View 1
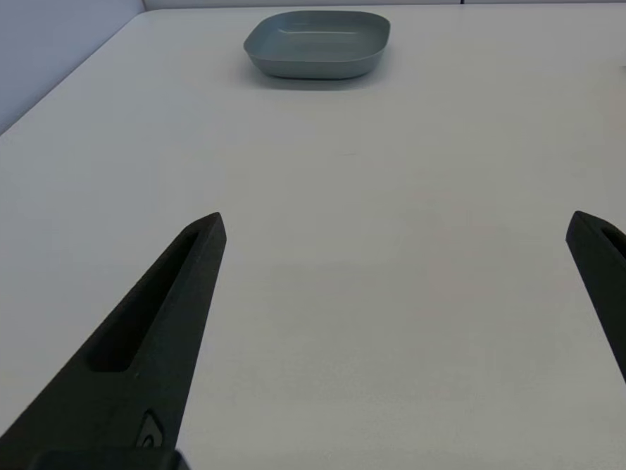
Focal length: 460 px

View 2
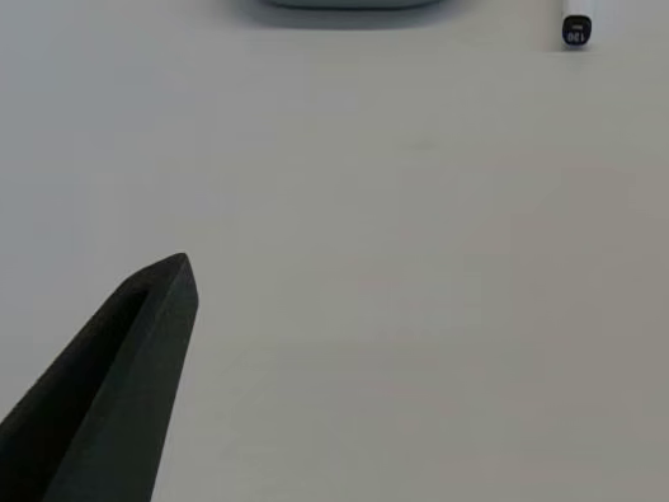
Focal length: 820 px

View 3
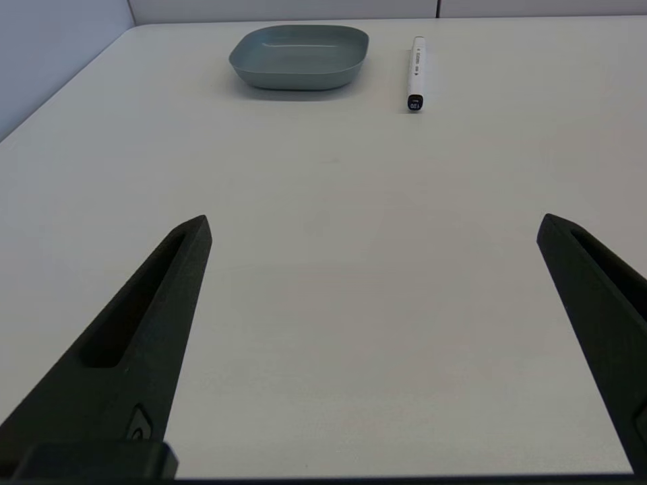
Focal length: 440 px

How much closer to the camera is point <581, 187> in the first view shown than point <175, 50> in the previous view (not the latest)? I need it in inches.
5.7 inches
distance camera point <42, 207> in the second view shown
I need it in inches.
12.9 inches
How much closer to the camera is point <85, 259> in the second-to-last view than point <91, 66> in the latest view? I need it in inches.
8.2 inches
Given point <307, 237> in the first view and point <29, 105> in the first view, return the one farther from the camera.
point <29, 105> in the first view
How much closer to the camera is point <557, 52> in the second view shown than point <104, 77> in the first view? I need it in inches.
3.9 inches
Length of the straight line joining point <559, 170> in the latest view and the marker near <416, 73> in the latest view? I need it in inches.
6.6 inches
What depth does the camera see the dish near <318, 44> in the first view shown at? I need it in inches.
18.5 inches
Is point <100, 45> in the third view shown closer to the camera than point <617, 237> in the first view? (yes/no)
no
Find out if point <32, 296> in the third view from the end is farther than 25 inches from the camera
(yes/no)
no
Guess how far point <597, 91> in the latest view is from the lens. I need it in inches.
15.6 inches
